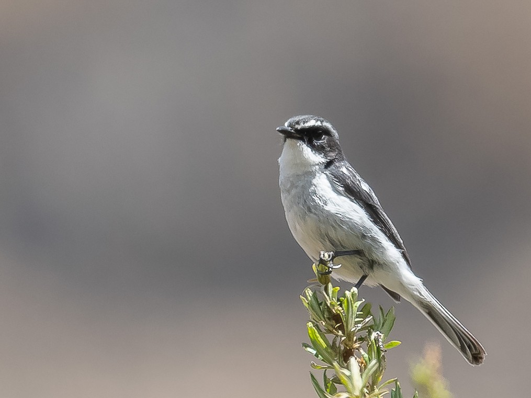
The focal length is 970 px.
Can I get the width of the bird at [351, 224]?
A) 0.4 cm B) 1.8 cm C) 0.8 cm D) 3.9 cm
D
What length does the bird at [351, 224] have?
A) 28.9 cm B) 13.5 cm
B
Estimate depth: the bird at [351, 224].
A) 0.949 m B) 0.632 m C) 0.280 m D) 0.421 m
D
